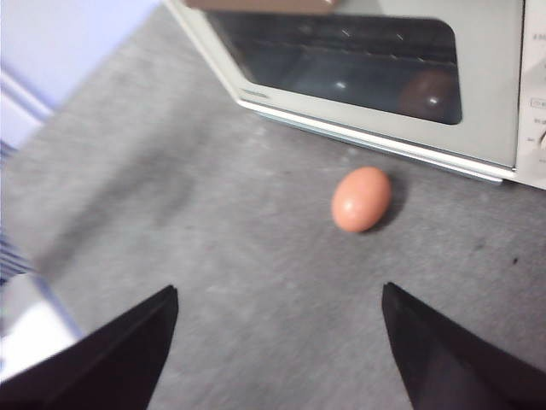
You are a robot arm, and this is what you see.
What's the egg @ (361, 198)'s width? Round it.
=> 0.04m wide.
